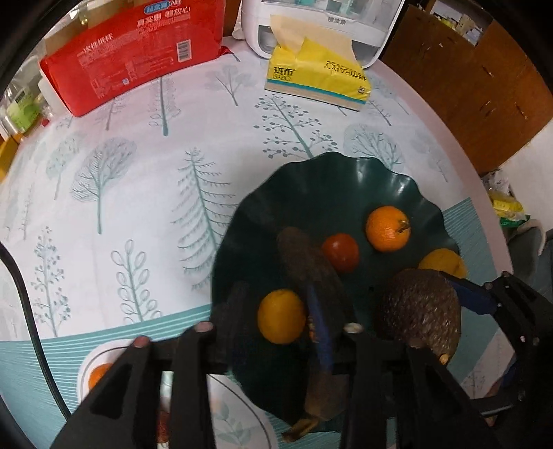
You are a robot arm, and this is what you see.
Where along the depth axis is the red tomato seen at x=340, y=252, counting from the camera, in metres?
~0.142 m
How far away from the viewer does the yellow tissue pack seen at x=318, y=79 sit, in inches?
~8.1 in
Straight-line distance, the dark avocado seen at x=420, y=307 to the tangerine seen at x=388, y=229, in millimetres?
~73 mm
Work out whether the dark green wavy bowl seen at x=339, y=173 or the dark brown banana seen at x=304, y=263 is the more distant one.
The dark green wavy bowl
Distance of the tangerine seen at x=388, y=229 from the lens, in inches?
~5.8 in
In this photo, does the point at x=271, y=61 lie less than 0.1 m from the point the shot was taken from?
No
